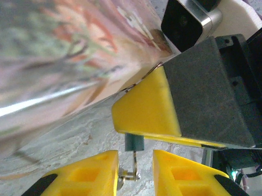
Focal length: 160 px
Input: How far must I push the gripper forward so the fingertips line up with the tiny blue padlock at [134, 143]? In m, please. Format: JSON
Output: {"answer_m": 0.009}
